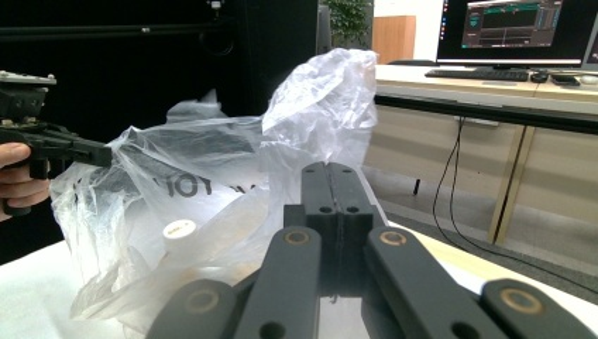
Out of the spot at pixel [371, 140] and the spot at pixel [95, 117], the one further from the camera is the spot at pixel [371, 140].
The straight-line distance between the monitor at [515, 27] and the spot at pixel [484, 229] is 1.03m.
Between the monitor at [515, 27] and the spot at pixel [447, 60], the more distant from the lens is the spot at pixel [447, 60].
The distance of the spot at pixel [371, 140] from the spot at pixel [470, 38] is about 0.75m.
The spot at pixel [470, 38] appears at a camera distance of 1.63m.
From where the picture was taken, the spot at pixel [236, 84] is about 1.76m away.
